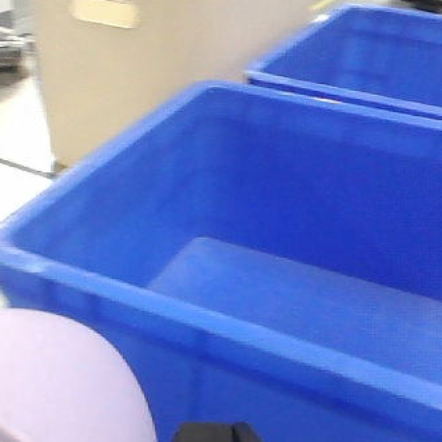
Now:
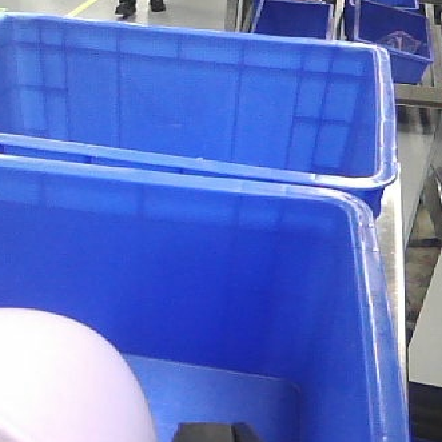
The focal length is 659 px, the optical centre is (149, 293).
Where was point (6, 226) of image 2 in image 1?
[388, 177]
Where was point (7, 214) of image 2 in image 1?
[393, 166]
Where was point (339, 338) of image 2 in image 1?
out of view
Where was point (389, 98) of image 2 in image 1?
out of view
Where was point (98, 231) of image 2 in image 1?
out of view
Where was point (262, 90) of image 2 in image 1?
out of view
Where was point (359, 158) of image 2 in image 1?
out of view
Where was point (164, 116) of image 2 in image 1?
out of view
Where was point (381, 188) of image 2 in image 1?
out of view
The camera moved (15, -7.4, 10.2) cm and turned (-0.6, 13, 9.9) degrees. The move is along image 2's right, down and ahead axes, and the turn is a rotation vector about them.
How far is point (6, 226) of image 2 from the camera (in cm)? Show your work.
Same point in image 1: (388, 177)
Lens distortion: small
With the camera's turn undone = (388, 177) rotated by (0.6, -13, -9.9) degrees = (208, 151)
Parallax in x = 208 - 6 = 202 px
Pixels from centre = 208 - 149 = 59 px
Depth = (focal length * move right - pixels from centre * move ahead) / parallax = (659 * 15 - 59 * 10.2) / 202 = (9885 - 601.8) / 202 = 9283.2 / 202 = 46.0 cm
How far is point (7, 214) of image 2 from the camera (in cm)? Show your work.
Same point in image 1: (393, 166)
Lens distortion: small
With the camera's turn undone = (393, 166) rotated by (0.6, -13, -9.9) degrees = (210, 140)
Parallax in x = 210 - 7 = 203 px
Pixels from centre = 210 - 149 = 61 px
Depth = (focal length * move right - pixels from centre * move ahead) / parallax = (659 * 15 - 61 * 10.2) / 203 = (9885 - 622.2) / 203 = 9262.8 / 203 = 45.6 cm
